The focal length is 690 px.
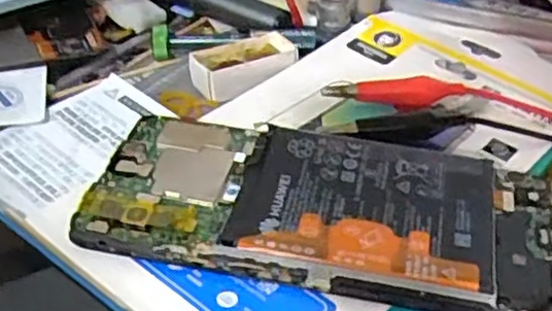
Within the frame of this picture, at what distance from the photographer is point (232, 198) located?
0.247 meters

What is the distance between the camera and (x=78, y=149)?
0.286 m

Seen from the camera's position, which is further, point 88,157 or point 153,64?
point 153,64

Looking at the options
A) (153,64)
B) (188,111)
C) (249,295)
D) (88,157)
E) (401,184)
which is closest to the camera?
(249,295)

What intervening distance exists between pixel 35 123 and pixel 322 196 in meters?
0.130

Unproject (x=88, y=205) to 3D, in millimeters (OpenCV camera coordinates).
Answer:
(-64, 17, 241)

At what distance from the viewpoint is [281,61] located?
0.328 metres

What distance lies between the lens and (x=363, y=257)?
0.222m

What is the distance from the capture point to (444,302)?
0.698ft

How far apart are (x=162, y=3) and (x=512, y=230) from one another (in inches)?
9.08

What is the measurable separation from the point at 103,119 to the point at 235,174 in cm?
7.6

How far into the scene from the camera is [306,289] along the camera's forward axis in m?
0.221

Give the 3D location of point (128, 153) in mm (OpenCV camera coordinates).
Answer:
(-56, -1, 266)

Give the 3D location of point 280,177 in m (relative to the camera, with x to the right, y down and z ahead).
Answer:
(0.002, 0.008, 0.248)

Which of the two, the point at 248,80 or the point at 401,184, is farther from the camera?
the point at 248,80

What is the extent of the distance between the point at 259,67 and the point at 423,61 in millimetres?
81

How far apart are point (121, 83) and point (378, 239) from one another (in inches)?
5.86

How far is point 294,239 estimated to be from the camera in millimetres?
227

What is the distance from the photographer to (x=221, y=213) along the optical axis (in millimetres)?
242

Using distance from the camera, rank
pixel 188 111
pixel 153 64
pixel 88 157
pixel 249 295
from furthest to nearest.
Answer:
pixel 153 64 → pixel 188 111 → pixel 88 157 → pixel 249 295

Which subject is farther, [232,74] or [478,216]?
[232,74]

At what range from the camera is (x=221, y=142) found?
271 mm

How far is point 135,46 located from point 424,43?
146 millimetres
